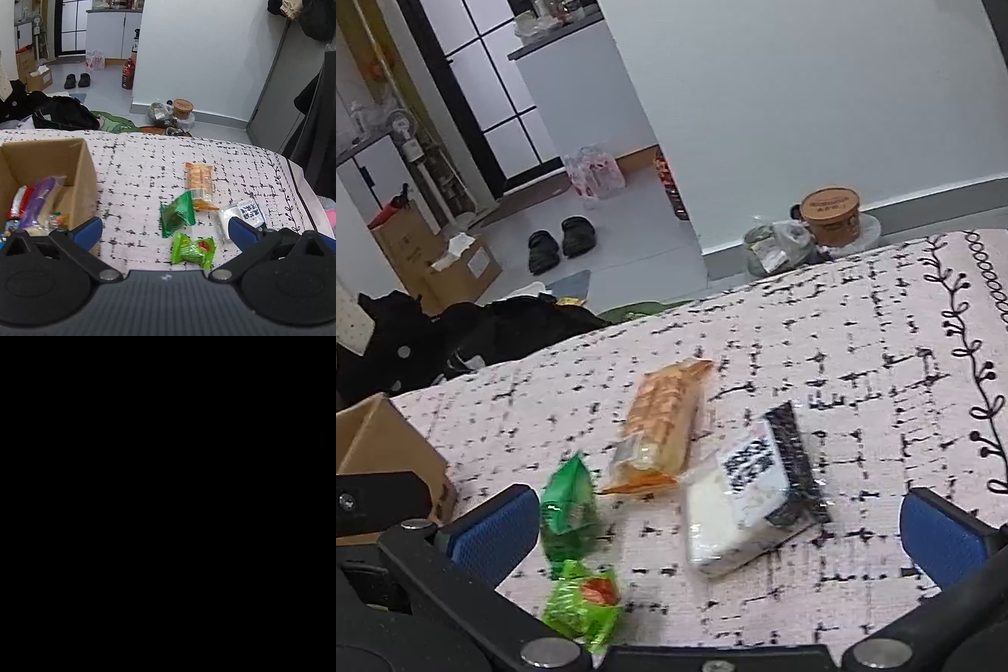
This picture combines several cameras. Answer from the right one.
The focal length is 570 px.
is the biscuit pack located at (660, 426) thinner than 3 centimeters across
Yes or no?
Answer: no
